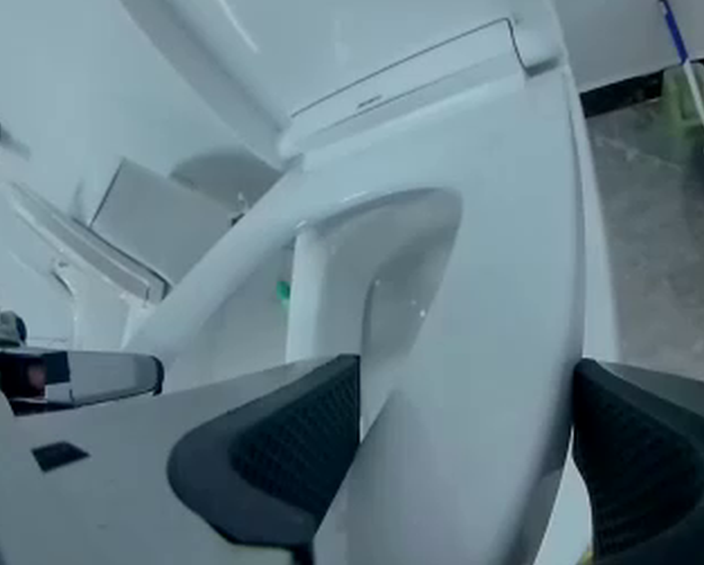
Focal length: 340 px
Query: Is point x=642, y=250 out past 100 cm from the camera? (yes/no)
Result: No
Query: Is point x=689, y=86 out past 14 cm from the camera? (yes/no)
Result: Yes
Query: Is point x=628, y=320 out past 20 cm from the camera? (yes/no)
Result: Yes
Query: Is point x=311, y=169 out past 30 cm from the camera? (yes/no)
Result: Yes
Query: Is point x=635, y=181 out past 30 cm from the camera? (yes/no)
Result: Yes
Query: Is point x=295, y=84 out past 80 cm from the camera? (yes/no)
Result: No
